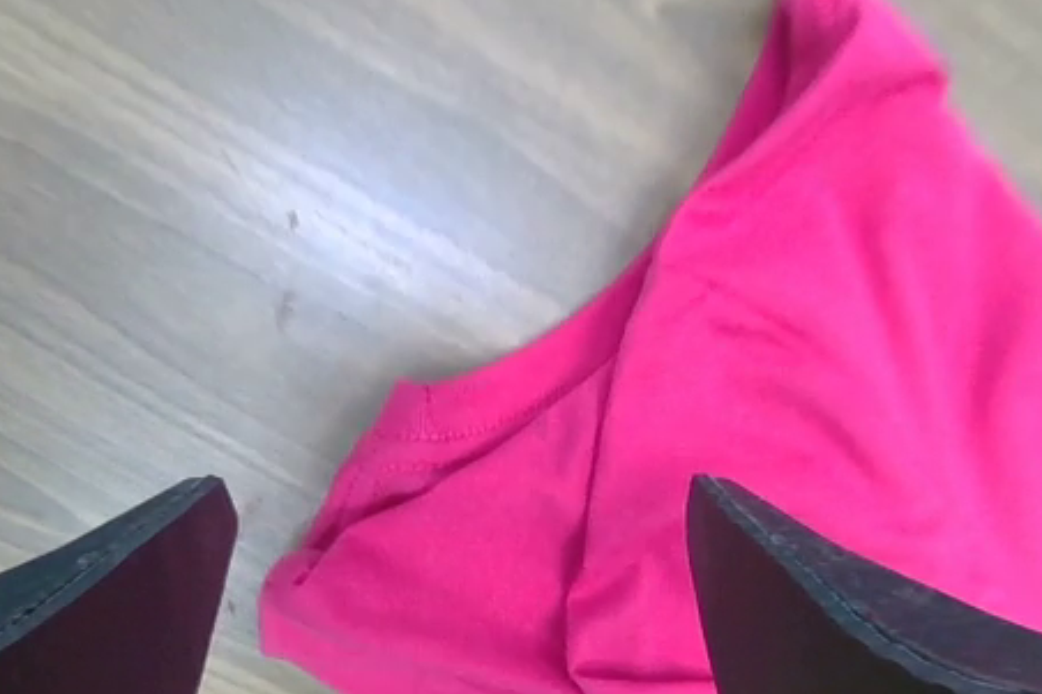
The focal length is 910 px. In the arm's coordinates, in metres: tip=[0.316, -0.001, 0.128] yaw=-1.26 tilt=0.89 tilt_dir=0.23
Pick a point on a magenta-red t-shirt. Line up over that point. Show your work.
Magenta-red t-shirt: pixel (851, 333)
Spot straight below the gripper: (437, 456)
Error right in the picture ~ 0.115 m
Error up in the picture ~ 0.034 m
Picture right, in the arm's axes = (cos(yaw), sin(yaw)) = (cos(-1.26), sin(-1.26)) = (0.306, -0.952)
Picture up, in the arm's axes = (-sin(yaw), cos(yaw)) = (0.952, 0.306)
Move = error right * picture right + error up * picture up = 0.115 * (0.306, -0.952) + 0.034 * (0.952, 0.306) = (0.068, -0.099) m
Target = tip + move = (0.316, -0.001) + (0.068, -0.099) = (0.384, -0.100) m
Length of the move = sqrt(0.068**2 + (-0.099)**2) = 0.120 m
Lined up before moving (within 0.02 m)? 0.120 >= 0.02, so no
